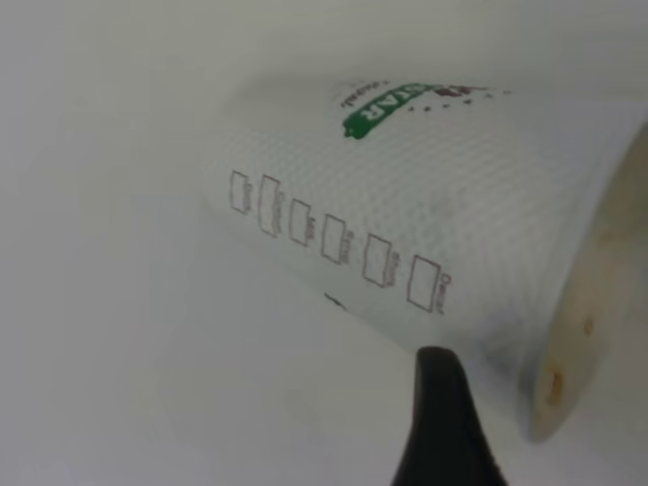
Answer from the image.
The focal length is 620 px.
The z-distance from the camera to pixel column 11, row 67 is 12.9 inches.
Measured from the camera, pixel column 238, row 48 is 10.4 inches away.
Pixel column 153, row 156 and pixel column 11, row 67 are 4.2 inches apart.
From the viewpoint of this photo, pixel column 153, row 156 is 11.3 inches away.
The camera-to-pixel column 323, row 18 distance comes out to 9.7 inches.
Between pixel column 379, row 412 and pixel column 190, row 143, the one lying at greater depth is pixel column 190, row 143.
